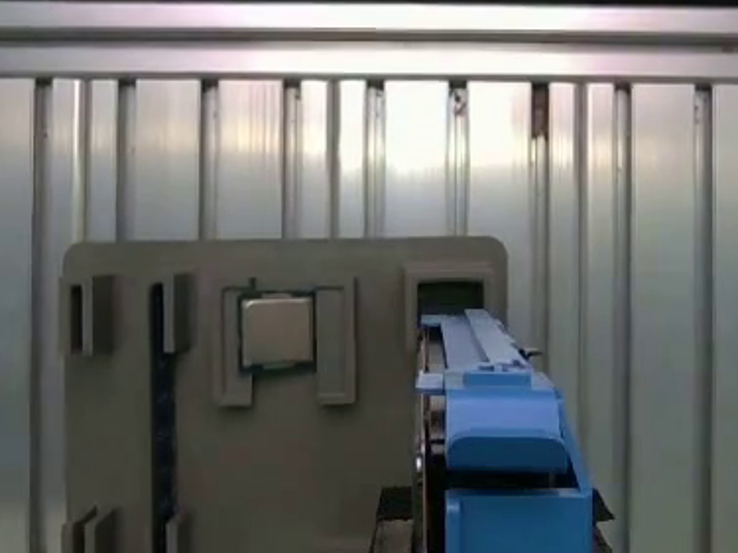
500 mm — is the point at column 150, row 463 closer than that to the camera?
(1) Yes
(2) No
(1)
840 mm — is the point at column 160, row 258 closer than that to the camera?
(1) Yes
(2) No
(1)
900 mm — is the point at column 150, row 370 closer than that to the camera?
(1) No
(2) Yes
(2)
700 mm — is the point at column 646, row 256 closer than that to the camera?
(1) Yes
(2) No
(1)
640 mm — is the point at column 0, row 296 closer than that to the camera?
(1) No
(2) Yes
(2)
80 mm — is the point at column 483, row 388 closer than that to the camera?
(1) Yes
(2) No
(2)
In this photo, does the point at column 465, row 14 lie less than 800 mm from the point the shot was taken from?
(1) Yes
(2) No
(1)
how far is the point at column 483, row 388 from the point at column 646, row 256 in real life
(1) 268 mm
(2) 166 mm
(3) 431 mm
(1)
